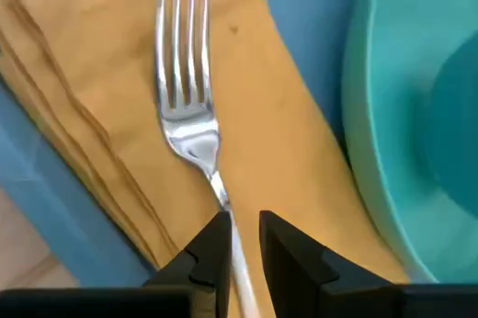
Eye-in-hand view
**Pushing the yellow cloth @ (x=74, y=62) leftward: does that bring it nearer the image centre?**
no

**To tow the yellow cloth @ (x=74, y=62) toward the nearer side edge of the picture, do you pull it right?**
no

